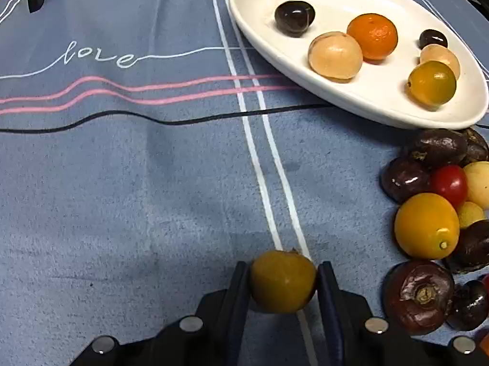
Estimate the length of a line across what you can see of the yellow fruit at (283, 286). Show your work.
Real size ~ 2.6 cm
Opposite edges: (283, 250), (283, 314)
Apparent size = 314 - 250 = 64 px
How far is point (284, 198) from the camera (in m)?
0.167
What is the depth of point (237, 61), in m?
0.208
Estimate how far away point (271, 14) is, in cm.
23.7
